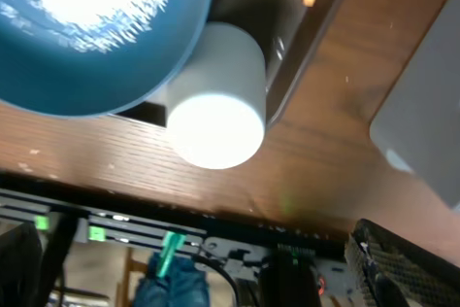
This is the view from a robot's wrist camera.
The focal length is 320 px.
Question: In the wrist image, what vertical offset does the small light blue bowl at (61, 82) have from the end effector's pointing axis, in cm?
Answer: 0.9 cm up.

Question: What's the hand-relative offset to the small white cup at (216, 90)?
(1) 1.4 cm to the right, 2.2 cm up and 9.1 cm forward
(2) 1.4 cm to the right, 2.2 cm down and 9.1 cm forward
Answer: (1)

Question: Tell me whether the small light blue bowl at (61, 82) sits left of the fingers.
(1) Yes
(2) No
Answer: (1)

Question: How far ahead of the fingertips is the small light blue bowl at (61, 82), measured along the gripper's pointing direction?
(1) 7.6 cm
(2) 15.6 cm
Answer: (2)

